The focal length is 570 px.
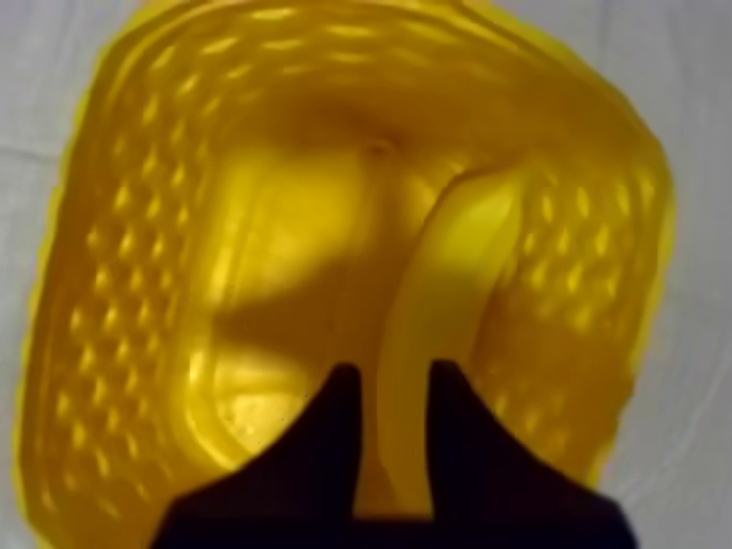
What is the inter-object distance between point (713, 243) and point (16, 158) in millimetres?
367

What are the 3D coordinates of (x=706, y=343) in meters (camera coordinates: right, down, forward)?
(0.183, 0.038, 0.265)

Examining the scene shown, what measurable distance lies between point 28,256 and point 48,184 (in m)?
0.04

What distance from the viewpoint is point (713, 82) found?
262mm

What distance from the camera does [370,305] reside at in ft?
0.79

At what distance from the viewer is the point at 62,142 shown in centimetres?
24.5

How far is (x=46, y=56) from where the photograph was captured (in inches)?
9.58

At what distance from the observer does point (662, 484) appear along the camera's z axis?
0.27 meters

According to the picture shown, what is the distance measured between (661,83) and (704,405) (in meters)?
0.18

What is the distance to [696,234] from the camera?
263mm

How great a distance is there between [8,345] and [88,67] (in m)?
0.14

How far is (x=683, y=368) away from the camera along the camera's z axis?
265 mm

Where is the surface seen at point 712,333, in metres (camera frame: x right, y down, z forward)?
(0.186, 0.032, 0.265)

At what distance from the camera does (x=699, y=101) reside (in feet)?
0.86
